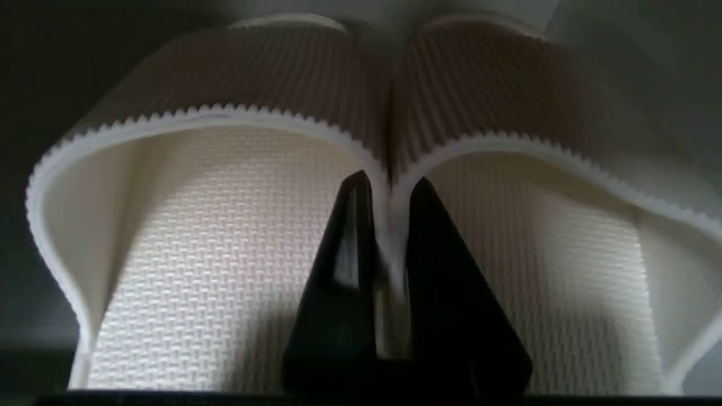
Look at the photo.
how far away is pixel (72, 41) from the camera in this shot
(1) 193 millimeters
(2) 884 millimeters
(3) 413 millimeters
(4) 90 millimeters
(1) 193 millimeters
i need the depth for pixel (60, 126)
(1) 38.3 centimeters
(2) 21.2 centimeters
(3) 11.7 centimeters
(2) 21.2 centimeters
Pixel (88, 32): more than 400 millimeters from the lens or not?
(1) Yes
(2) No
(2) No
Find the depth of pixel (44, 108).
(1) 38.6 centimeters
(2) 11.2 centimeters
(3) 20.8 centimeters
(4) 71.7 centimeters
(3) 20.8 centimeters
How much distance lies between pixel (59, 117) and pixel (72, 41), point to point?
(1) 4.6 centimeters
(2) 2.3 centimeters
(1) 4.6 centimeters
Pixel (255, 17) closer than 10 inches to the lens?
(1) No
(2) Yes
(2) Yes
